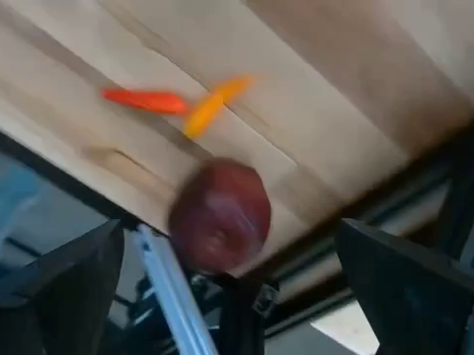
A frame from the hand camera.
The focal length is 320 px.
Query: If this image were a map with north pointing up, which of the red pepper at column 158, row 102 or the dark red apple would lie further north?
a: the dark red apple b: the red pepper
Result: b
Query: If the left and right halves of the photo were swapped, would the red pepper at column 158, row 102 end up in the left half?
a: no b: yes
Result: a
